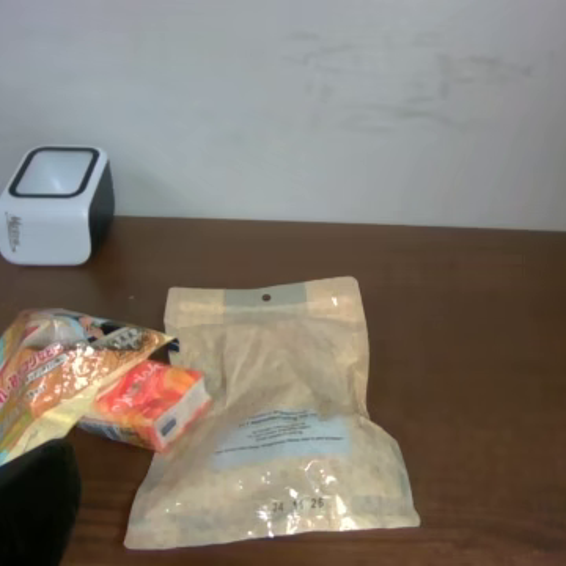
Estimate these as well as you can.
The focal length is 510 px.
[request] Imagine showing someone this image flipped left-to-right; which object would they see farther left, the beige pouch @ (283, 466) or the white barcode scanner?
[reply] the beige pouch
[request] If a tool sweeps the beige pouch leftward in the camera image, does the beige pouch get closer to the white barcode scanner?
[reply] yes
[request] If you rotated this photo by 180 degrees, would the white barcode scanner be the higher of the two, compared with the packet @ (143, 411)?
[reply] no
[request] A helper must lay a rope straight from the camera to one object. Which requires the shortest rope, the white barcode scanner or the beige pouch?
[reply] the beige pouch
